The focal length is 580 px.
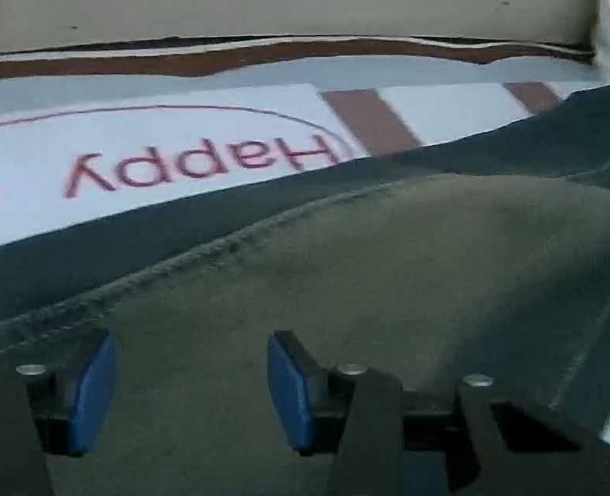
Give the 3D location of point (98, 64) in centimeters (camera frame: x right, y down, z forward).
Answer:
(-10.9, -10.0, 29.4)

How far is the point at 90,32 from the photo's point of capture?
0.29 m

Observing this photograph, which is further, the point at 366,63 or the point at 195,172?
the point at 366,63

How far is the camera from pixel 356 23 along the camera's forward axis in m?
0.39

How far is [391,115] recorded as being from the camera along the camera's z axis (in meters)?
0.35

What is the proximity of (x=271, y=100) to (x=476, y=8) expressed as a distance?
229 mm

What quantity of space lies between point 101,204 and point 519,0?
40.5cm

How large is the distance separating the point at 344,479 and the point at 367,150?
10.44 inches

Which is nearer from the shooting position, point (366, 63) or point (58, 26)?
point (58, 26)

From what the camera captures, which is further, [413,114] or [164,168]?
[413,114]

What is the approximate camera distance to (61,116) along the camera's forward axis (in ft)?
0.85

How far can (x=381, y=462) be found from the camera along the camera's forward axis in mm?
77

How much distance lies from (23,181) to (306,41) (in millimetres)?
218

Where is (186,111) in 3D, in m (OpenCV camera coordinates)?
(-0.059, -0.070, 0.293)

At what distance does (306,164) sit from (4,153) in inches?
5.78

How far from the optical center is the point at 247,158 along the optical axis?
0.936 ft

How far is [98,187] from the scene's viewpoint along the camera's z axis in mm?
242

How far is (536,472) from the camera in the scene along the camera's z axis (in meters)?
0.07

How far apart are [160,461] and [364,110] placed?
248 mm

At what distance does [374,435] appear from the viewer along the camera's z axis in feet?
0.28

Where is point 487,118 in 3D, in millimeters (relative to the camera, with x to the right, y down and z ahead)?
(132, -88, 398)
